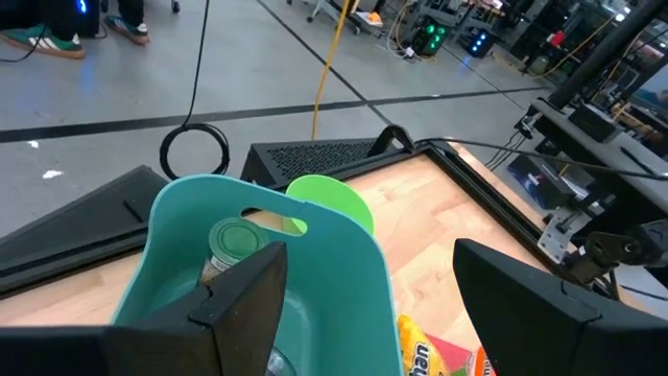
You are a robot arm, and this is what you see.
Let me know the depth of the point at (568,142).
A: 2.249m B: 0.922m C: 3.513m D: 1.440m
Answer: B
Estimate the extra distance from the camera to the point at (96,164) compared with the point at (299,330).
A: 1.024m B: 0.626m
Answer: A
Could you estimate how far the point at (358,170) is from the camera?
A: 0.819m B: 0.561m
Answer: B
